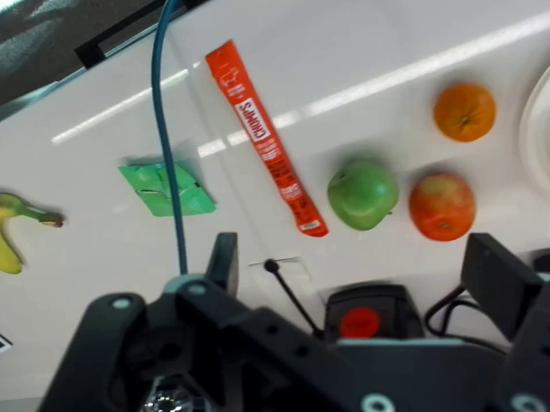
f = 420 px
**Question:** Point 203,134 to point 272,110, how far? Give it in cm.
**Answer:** 9.0

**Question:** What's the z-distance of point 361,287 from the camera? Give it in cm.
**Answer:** 57.8

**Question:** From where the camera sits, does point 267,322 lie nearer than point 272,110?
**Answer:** Yes

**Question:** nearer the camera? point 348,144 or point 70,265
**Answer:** point 348,144

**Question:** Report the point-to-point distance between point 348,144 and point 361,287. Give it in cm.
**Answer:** 22.3

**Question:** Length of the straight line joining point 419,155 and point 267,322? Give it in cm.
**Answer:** 38.7

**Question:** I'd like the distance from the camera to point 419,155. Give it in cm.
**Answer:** 44.1

